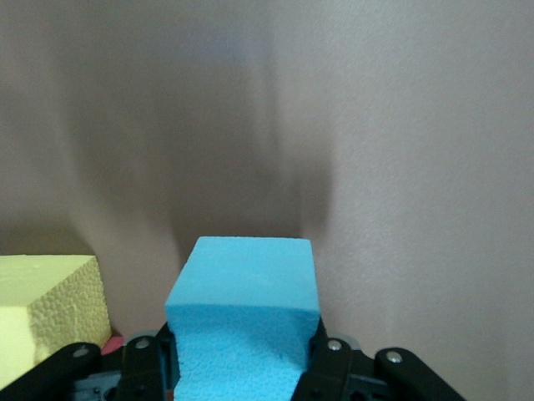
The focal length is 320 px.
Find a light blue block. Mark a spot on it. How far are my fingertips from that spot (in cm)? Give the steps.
Where the fingertips would meet: pixel (249, 326), depth ≈ 16.4 cm
Light blue block: pixel (242, 307), depth ≈ 11.7 cm
Forward = object depth − fingertip depth = 11.7 − 16.4 = -4.7 cm
Right of the fingertips ≈ 0.1 cm
Down from the fingertips ≈ -2.5 cm
Total distance = √(forward² + right² + down²) = √((-4.7)² + 0.1² + (-2.5)²) = 5.3 cm
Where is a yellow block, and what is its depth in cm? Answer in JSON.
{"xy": [52, 302], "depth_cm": 15.9}
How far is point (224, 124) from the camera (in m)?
0.174
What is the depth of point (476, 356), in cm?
19.8
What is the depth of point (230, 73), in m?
0.167
